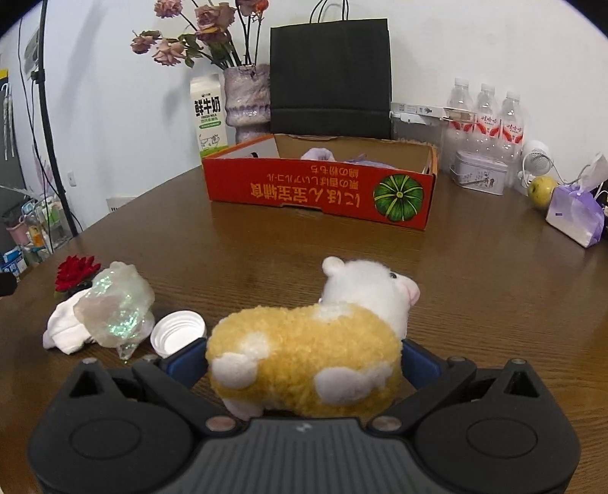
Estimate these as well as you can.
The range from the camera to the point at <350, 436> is 5 cm.
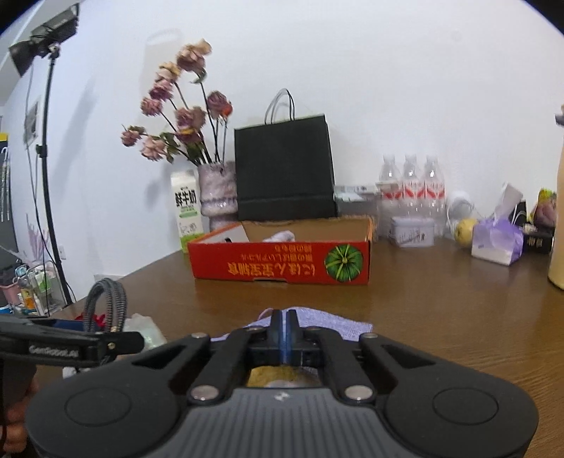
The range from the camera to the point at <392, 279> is 40 cm.
